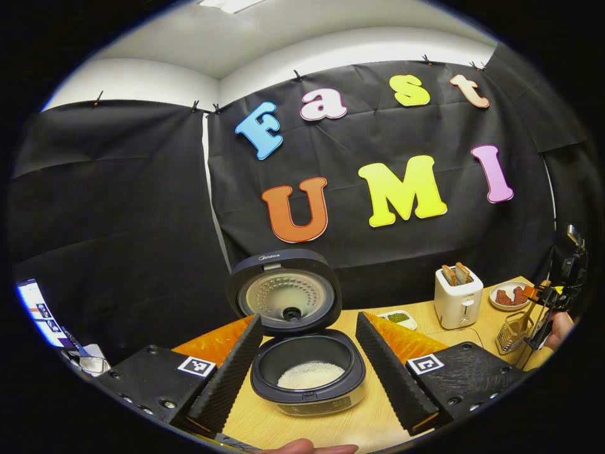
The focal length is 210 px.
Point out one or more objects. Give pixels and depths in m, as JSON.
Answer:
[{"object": "white toaster", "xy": [458, 297], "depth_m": 0.361}, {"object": "black round rice cooker", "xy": [307, 372], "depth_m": 0.362}]

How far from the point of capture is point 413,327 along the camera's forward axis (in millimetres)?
455

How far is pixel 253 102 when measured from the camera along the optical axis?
0.971 m

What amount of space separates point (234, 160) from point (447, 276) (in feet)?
3.750

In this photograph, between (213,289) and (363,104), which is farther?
(213,289)

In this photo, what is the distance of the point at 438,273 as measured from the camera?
52.1cm

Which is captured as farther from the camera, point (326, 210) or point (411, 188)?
point (326, 210)

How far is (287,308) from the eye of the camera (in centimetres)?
40.4

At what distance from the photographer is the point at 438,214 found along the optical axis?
27.06 inches

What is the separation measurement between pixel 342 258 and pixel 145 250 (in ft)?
2.857

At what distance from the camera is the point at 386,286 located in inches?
30.40

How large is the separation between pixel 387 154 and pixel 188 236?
3.320 feet

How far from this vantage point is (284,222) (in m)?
0.962

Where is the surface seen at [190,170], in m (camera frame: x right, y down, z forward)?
(-0.605, -0.342, 0.928)

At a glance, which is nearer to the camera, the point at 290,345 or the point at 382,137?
the point at 290,345

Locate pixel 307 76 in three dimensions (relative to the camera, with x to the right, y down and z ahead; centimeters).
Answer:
(1.5, -98.2, 85.2)

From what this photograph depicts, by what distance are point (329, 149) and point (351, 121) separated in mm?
189

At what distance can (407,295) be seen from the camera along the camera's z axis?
74.5cm
